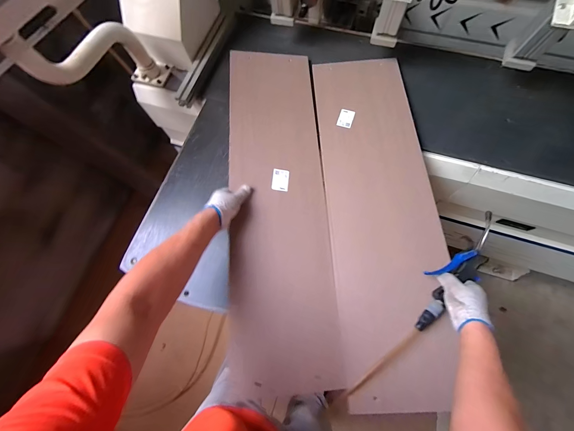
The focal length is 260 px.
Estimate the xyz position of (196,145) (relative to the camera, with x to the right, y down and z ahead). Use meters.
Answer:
(-0.272, -0.210, 0.784)

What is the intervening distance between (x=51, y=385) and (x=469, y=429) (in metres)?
0.525

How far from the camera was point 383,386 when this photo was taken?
1.765 ft

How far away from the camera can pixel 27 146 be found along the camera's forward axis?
1012 millimetres

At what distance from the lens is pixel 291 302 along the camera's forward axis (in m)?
0.604

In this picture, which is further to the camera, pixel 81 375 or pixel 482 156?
pixel 482 156

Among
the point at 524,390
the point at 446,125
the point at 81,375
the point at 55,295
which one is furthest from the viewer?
the point at 55,295

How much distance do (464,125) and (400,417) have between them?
4.365 ft

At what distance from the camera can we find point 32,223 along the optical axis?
1154 millimetres

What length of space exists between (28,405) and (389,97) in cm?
91.7

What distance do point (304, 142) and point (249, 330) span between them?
1.663 feet

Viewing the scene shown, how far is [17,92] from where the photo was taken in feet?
2.898

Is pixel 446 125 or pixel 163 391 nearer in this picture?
pixel 446 125

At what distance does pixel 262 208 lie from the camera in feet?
2.162

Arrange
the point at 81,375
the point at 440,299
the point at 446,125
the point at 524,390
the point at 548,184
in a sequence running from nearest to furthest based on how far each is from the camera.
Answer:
the point at 81,375 < the point at 440,299 < the point at 548,184 < the point at 446,125 < the point at 524,390

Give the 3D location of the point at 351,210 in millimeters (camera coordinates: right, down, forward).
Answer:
(166, -12, 669)

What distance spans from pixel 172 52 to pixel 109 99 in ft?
2.185

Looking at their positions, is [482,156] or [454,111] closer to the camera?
[482,156]

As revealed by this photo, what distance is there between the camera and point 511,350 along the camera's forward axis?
1274 mm

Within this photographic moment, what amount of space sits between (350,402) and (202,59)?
1.025 metres

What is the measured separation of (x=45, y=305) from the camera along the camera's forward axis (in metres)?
1.323

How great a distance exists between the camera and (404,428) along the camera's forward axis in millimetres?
1239

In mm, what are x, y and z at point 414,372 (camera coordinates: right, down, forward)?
(266, 329, 544)
